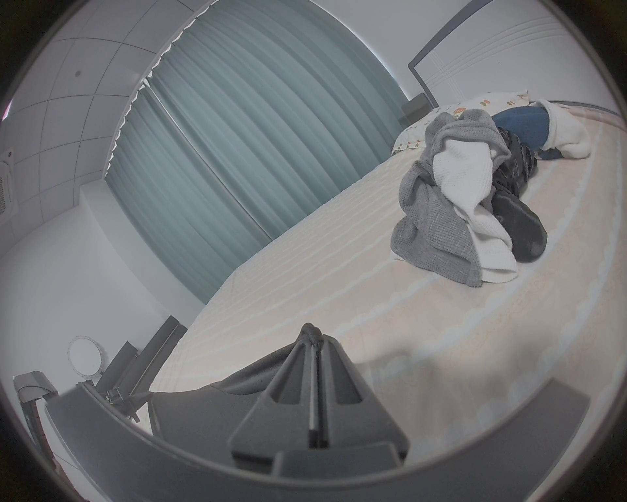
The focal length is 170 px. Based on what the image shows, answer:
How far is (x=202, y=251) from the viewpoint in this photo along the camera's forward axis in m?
1.801

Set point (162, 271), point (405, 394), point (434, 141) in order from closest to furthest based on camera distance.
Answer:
point (405, 394) < point (434, 141) < point (162, 271)

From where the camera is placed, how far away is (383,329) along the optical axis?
7.07 inches

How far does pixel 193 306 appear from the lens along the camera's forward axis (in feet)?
6.838

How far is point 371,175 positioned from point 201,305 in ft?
8.969

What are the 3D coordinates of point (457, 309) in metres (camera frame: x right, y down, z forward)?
(0.146, 0.059, 0.135)

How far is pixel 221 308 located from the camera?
0.751m

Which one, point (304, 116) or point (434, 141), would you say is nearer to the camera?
point (434, 141)

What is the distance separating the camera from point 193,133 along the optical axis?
1213mm

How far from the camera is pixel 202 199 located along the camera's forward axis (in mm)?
1527

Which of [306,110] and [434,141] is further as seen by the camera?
[306,110]

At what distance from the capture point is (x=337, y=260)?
0.386 m

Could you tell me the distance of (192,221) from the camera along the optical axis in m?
1.639

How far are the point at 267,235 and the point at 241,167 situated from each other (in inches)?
27.38

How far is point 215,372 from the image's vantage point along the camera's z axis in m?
0.327

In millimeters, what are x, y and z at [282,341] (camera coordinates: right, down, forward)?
(-54, 161, 280)

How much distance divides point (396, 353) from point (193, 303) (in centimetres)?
277.1

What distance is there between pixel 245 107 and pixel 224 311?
1607 millimetres

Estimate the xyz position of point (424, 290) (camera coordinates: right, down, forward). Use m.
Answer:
(0.136, 0.048, 0.181)

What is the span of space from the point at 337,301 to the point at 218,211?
171.6cm

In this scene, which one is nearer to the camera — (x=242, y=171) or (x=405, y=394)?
(x=405, y=394)

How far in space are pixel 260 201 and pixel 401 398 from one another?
1.625m

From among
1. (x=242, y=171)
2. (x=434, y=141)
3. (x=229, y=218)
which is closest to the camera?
(x=434, y=141)
